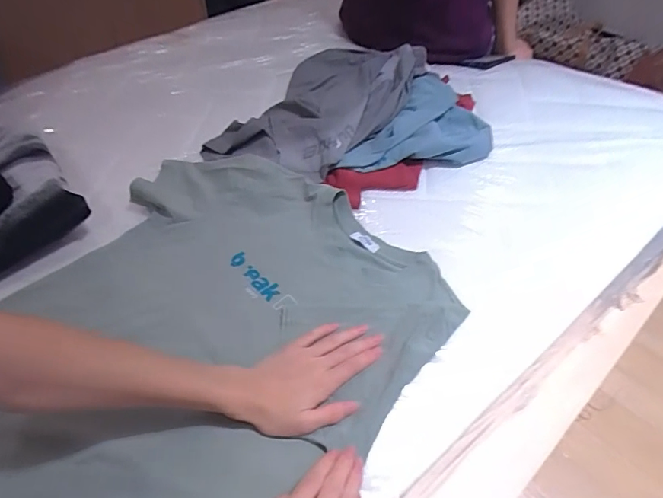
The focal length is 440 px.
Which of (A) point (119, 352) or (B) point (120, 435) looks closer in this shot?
(A) point (119, 352)

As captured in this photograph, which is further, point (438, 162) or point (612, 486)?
point (612, 486)

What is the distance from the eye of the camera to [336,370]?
1.588ft

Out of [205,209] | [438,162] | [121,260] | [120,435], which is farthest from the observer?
[438,162]

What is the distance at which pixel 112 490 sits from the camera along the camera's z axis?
0.395 meters

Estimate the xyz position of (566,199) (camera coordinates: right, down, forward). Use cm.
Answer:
(34.6, -7.2, 66.4)

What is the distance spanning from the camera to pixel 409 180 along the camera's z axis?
698 mm

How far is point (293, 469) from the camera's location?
1.346ft

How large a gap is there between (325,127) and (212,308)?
0.338 metres

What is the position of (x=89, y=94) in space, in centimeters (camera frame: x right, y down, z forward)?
(-49.5, -31.4, 90.0)

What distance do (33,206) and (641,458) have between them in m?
1.175

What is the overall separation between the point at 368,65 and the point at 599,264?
0.555 meters

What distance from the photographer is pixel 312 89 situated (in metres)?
0.867

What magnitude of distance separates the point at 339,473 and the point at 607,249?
481mm

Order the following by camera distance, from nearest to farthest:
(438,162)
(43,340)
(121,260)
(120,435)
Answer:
1. (43,340)
2. (120,435)
3. (121,260)
4. (438,162)

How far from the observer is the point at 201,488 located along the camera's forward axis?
1.316 feet

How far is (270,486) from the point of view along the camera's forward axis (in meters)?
0.400

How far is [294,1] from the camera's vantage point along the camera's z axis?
3.548ft

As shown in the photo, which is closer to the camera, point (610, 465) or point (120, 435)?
point (120, 435)

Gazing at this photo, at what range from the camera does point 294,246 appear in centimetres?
61.0

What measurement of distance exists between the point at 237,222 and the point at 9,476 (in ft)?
1.220

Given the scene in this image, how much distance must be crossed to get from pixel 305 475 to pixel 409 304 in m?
0.227

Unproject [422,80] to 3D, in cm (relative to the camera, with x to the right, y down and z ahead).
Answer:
(15.9, -29.4, 78.6)
